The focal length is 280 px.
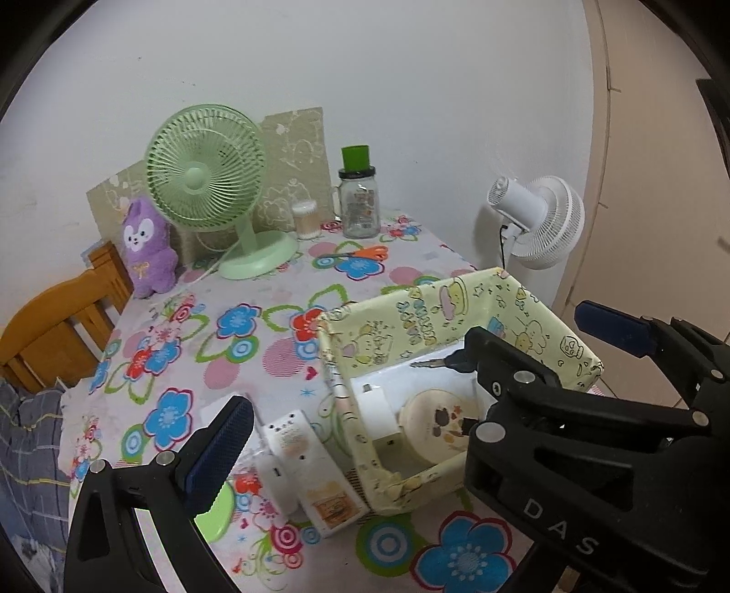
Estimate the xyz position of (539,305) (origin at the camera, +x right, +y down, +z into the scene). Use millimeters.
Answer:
(156, -12, 221)

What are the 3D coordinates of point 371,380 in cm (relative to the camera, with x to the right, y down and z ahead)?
(0.3, 6.3, 28.2)

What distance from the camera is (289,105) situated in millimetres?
454

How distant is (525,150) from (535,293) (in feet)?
2.47

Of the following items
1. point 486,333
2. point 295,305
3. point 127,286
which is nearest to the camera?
point 486,333

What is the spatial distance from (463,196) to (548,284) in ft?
2.61

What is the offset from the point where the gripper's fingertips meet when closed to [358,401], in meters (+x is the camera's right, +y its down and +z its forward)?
(-0.007, 0.034, 0.097)

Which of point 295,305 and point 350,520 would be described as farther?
point 295,305

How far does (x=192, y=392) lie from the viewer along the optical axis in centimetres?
29.4

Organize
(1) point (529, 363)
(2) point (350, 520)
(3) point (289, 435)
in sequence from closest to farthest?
(1) point (529, 363)
(2) point (350, 520)
(3) point (289, 435)

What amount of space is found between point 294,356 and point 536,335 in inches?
10.61

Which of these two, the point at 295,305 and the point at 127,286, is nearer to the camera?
the point at 295,305

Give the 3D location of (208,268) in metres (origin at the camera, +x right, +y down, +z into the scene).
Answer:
(-0.348, -0.110, 0.537)

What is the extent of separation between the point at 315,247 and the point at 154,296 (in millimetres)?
381

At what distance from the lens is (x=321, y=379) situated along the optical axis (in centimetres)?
30.4

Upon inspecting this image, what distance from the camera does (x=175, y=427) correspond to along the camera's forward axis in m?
0.26

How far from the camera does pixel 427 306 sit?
0.26m

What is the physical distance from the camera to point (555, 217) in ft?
1.88

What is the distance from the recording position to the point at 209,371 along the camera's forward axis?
0.32 metres

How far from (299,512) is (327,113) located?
27.07 inches

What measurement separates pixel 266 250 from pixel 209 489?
1.669 ft

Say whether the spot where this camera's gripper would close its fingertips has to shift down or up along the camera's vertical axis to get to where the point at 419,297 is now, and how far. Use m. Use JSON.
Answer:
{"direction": "up", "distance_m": 0.054}

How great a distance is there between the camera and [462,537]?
0.545ft

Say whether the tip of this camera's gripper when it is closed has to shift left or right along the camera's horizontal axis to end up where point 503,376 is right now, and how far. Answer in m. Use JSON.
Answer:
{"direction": "right", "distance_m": 0.046}

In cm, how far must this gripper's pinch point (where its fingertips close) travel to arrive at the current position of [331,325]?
11.1

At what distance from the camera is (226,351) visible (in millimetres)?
346

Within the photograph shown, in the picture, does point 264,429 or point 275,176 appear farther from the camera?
point 275,176
